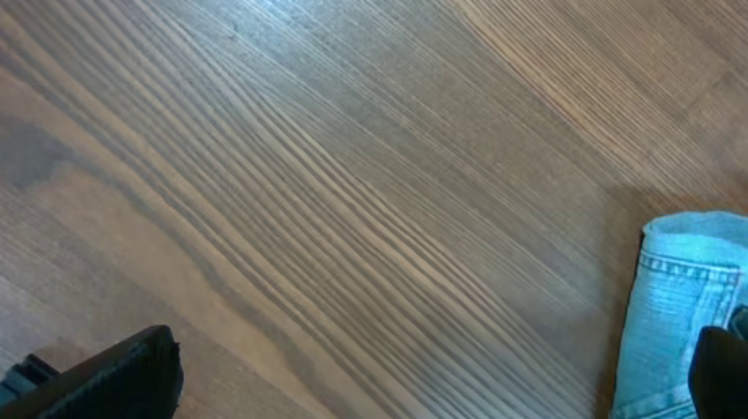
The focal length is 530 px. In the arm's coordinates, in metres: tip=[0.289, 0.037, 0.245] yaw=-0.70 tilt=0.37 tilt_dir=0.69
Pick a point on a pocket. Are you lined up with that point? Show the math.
Pocket: pixel (683, 294)
Where the gripper would land: (412, 180)
Error right in the image ≈ 0.171 m
Error up in the image ≈ -0.068 m
Image right, in the arm's axes = (cos(yaw), sin(yaw)) = (cos(-0.70), sin(-0.70)) = (0.765, -0.644)
Image up, in the arm's axes = (-sin(yaw), cos(yaw)) = (0.644, 0.765)
Move = error right * image right + error up * image up = 0.171 * (0.765, -0.644) + (-0.068) * (0.644, 0.765) = (0.087, -0.162) m
Target = tip + move = (0.289, 0.037) + (0.087, -0.162) = (0.376, -0.125) m
Length of the move = sqrt(0.087^2 + (-0.162)^2) = 0.184 m
Lined up (within 0.02 m)? 0.184 >= 0.02, so no
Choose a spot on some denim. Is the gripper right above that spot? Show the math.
Denim: pixel (722, 260)
Where the gripper would land: (412, 180)
Error right in the image ≈ 0.193 m
Error up in the image ≈ -0.046 m
Image right, in the arm's axes = (cos(yaw), sin(yaw)) = (cos(-0.70), sin(-0.70)) = (0.765, -0.644)
Image up, in the arm's axes = (-sin(yaw), cos(yaw)) = (0.644, 0.765)
Move = error right * image right + error up * image up = 0.193 * (0.765, -0.644) + (-0.046) * (0.644, 0.765) = (0.118, -0.159) m
Target = tip + move = (0.289, 0.037) + (0.118, -0.159) = (0.407, -0.122) m
Length of the move = sqrt(0.118^2 + (-0.159)^2) = 0.198 m
Lined up (within 0.02 m)? 0.198 >= 0.02, so no
